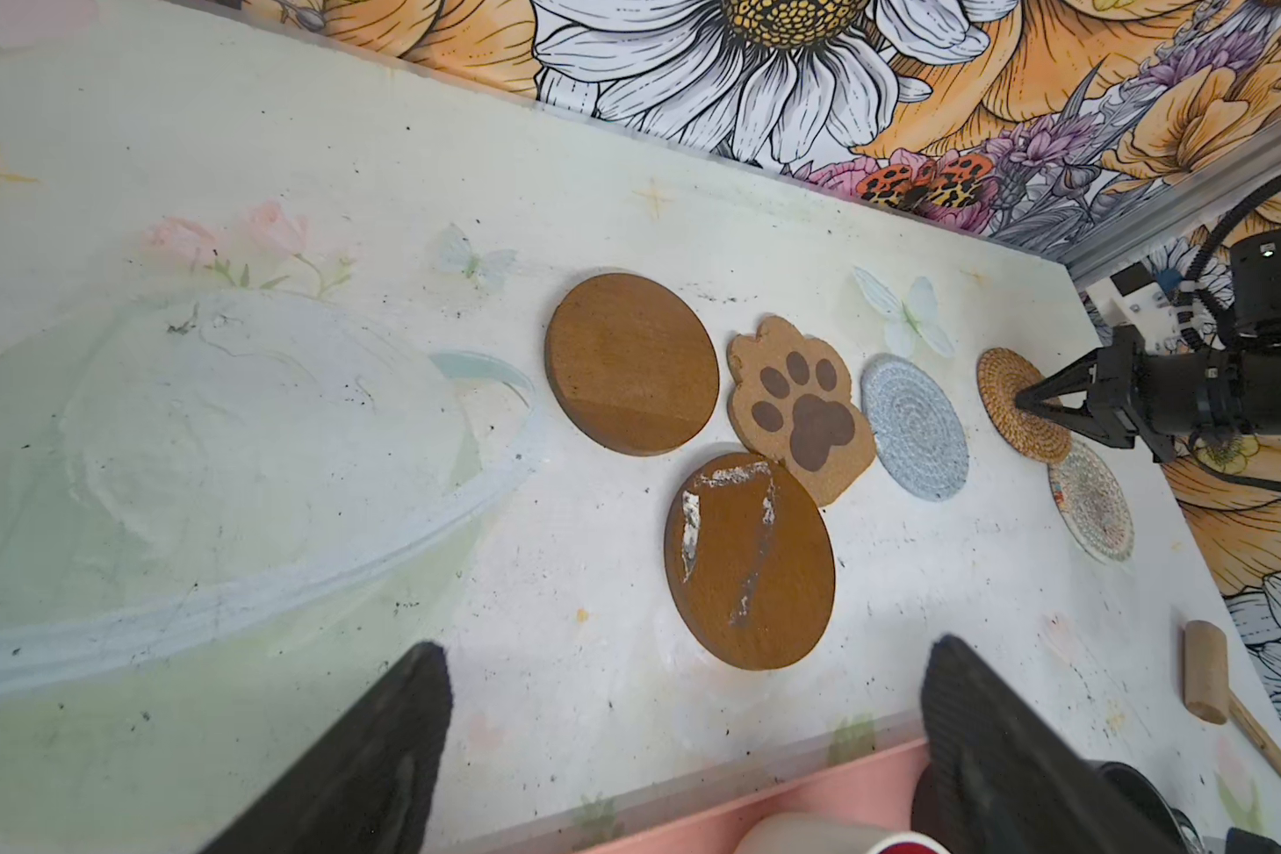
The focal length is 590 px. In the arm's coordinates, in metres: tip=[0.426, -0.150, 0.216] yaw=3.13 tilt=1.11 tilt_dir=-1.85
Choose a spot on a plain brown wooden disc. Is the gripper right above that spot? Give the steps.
Plain brown wooden disc: pixel (627, 350)
Going straight down, the gripper lands at: (454, 729)
Gap right in the image: about 0.061 m
Gap up in the image: about 0.180 m
Image right, in the arm's axes = (cos(yaw), sin(yaw)) = (cos(3.13), sin(3.13)) = (-1.000, 0.012)
Image up, in the arm's axes = (-sin(yaw), cos(yaw)) = (-0.012, -1.000)
Move = gap right * image right + gap up * image up = 0.061 * (-1.000, 0.012) + 0.180 * (-0.012, -1.000) = (-0.063, -0.179) m
Target = tip + move = (0.426, -0.150) + (-0.063, -0.179) = (0.363, -0.329) m
Length of the move = sqrt((-0.063)^2 + (-0.179)^2) = 0.190 m
Lined up (within 0.02 m)? 0.190 >= 0.02, so no
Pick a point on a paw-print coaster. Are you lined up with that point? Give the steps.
Paw-print coaster: pixel (796, 419)
Going straight down, the gripper lands at: (454, 729)
Gap right in the image: about 0.188 m
Gap up in the image: about 0.168 m
Image right, in the arm's axes = (cos(yaw), sin(yaw)) = (cos(3.13), sin(3.13)) = (-1.000, 0.012)
Image up, in the arm's axes = (-sin(yaw), cos(yaw)) = (-0.012, -1.000)
Move = gap right * image right + gap up * image up = 0.188 * (-1.000, 0.012) + 0.168 * (-0.012, -1.000) = (-0.190, -0.166) m
Target = tip + move = (0.426, -0.150) + (-0.190, -0.166) = (0.236, -0.316) m
Length of the move = sqrt((-0.190)^2 + (-0.166)^2) = 0.252 m
Lined up (within 0.02 m)? 0.252 >= 0.02, so no
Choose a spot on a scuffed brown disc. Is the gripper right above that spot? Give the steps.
Scuffed brown disc: pixel (750, 559)
Going straight down, the gripper lands at: (454, 729)
Gap right in the image: about 0.141 m
Gap up in the image: about 0.076 m
Image right, in the arm's axes = (cos(yaw), sin(yaw)) = (cos(3.13), sin(3.13)) = (-1.000, 0.012)
Image up, in the arm's axes = (-sin(yaw), cos(yaw)) = (-0.012, -1.000)
Move = gap right * image right + gap up * image up = 0.141 * (-1.000, 0.012) + 0.076 * (-0.012, -1.000) = (-0.142, -0.074) m
Target = tip + move = (0.426, -0.150) + (-0.142, -0.074) = (0.284, -0.224) m
Length of the move = sqrt((-0.142)^2 + (-0.074)^2) = 0.160 m
Lined up (within 0.02 m)? 0.160 >= 0.02, so no
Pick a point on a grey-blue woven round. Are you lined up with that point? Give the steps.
Grey-blue woven round: pixel (908, 409)
Going straight down, the gripper lands at: (454, 729)
Gap right in the image: about 0.299 m
Gap up in the image: about 0.200 m
Image right, in the arm's axes = (cos(yaw), sin(yaw)) = (cos(3.13), sin(3.13)) = (-1.000, 0.012)
Image up, in the arm's axes = (-sin(yaw), cos(yaw)) = (-0.012, -1.000)
Move = gap right * image right + gap up * image up = 0.299 * (-1.000, 0.012) + 0.200 * (-0.012, -1.000) = (-0.301, -0.196) m
Target = tip + move = (0.426, -0.150) + (-0.301, -0.196) = (0.125, -0.346) m
Length of the move = sqrt((-0.301)^2 + (-0.196)^2) = 0.359 m
Lined up (within 0.02 m)? 0.359 >= 0.02, so no
